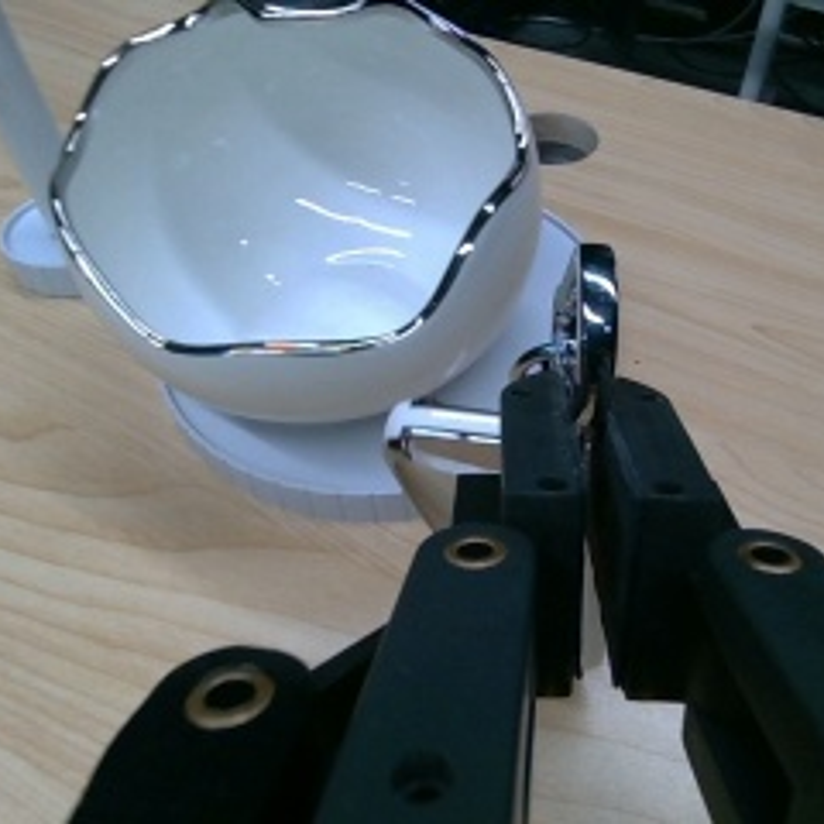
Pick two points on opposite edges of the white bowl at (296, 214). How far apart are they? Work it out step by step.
Real size ~ 12.7 cm
Opposite edges: (56, 211), (540, 211)
Size in pixels = 540 - 56 = 484 px
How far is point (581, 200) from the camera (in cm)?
34.3
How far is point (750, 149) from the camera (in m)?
0.37
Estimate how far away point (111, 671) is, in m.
0.20
